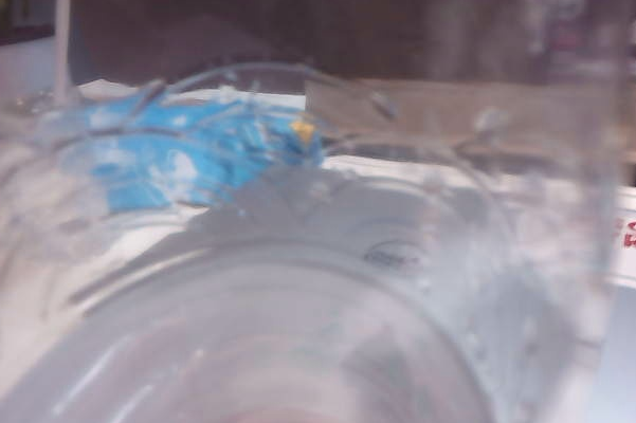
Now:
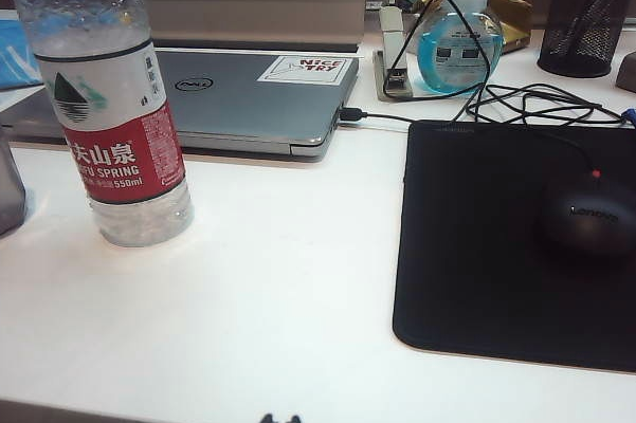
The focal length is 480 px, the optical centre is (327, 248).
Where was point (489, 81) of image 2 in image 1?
out of view
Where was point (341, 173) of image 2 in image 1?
out of view
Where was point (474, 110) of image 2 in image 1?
out of view
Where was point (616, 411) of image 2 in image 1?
out of view
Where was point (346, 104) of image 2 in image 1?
out of view
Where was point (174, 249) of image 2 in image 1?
out of view
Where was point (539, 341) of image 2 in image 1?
out of view
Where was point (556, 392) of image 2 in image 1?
out of view
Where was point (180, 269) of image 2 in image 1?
out of view
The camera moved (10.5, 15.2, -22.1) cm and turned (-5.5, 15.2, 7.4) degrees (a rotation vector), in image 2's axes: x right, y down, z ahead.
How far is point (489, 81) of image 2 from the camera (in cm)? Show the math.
Match in image 1: out of view, so can't triangulate
Depth by eye ≈ 55.7 cm
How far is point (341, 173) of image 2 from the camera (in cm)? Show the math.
Match in image 1: out of view, so can't triangulate
Depth by eye ≈ 40.0 cm
